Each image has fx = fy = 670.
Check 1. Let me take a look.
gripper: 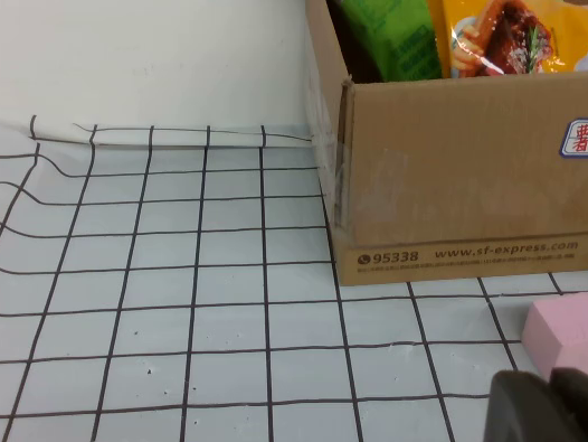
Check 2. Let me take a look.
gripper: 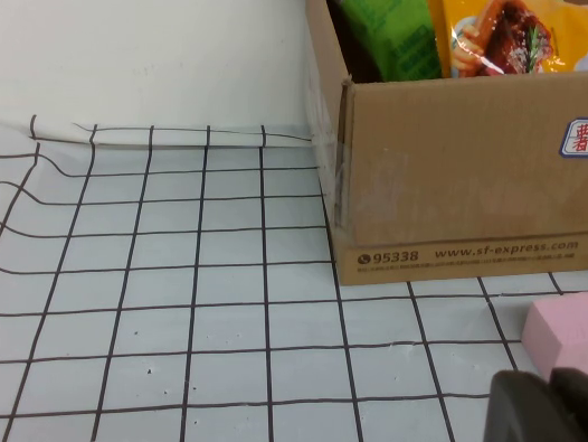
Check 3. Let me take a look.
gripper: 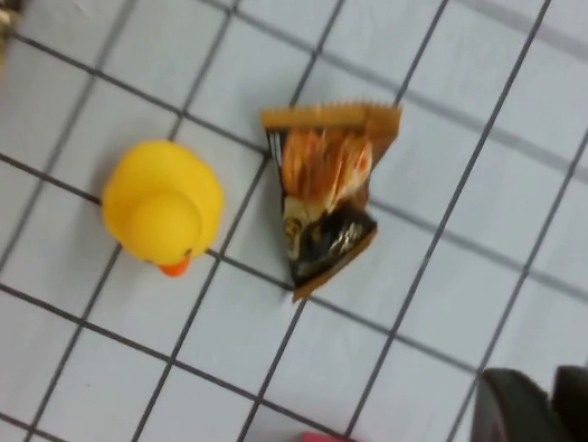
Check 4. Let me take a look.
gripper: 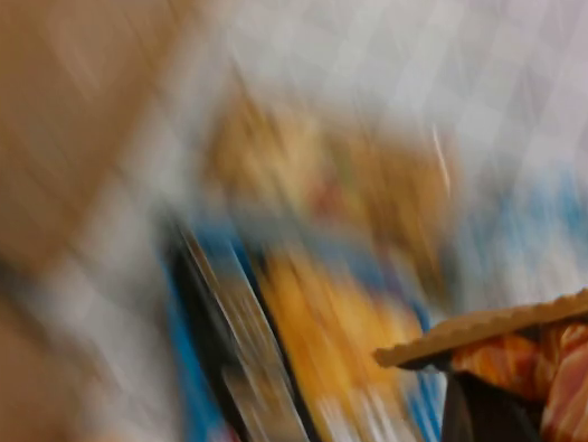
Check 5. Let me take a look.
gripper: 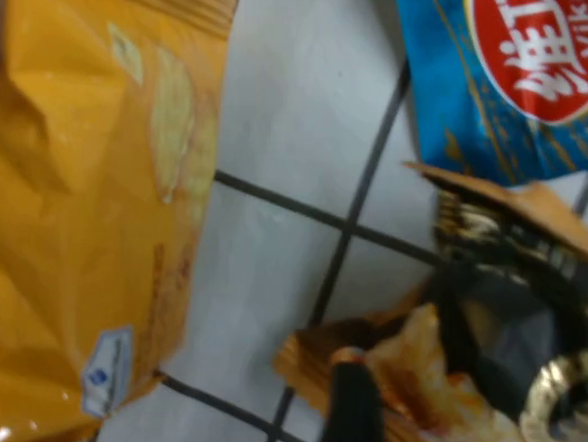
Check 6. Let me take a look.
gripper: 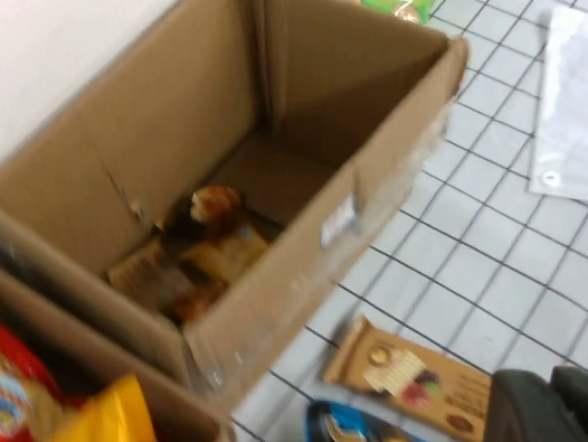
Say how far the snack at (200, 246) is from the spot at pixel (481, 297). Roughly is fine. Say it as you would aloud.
two hundred fifty millimetres

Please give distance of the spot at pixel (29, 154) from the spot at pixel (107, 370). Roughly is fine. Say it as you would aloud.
one hundred fifty-six millimetres

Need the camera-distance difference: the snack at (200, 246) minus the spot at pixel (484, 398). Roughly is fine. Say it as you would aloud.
eighty-one millimetres

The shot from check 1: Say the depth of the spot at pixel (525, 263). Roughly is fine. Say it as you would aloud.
four hundred fifty-nine millimetres

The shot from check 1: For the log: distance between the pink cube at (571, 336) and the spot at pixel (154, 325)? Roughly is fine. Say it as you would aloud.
two hundred fifty-four millimetres

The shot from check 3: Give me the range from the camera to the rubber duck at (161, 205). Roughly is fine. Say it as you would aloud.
two hundred fifty-six millimetres

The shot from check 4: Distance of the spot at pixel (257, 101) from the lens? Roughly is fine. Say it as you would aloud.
four hundred twenty-eight millimetres

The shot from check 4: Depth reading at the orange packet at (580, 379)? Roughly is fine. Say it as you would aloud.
one hundred three millimetres

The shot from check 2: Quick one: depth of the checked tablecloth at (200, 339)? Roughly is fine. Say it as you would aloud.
four hundred thirty millimetres

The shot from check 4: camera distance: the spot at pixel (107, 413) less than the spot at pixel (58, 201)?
no

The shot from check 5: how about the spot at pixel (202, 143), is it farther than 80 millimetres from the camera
yes

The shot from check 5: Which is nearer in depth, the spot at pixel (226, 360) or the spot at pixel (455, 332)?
the spot at pixel (455, 332)

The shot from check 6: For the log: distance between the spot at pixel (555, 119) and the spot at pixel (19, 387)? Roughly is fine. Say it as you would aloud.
five hundred sixty millimetres

